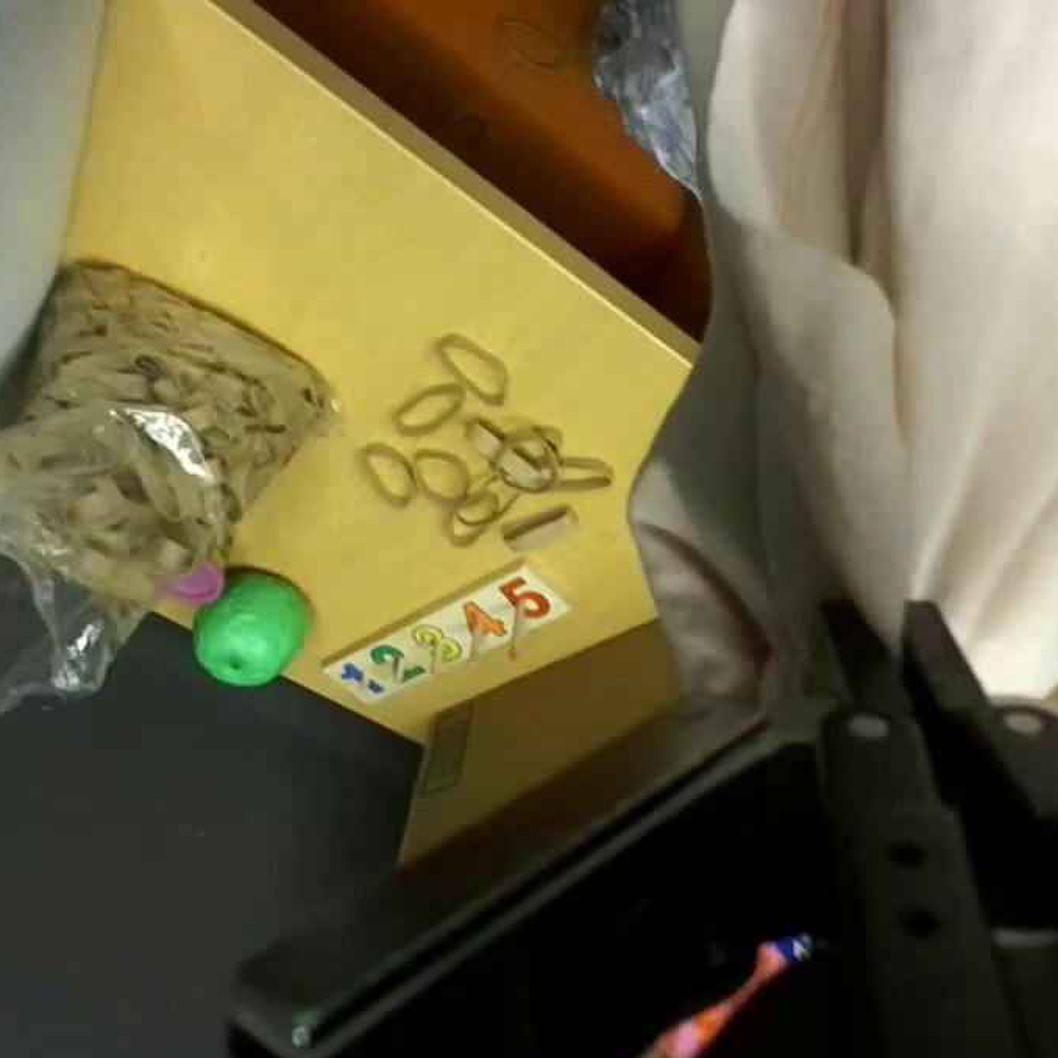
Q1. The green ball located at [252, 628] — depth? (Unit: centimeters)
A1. approximately 81 centimeters

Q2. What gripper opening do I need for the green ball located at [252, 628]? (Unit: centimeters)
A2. approximately 9 centimeters

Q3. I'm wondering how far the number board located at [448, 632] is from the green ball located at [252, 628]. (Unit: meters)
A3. approximately 0.14 meters

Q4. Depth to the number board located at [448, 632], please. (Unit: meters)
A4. approximately 0.88 meters

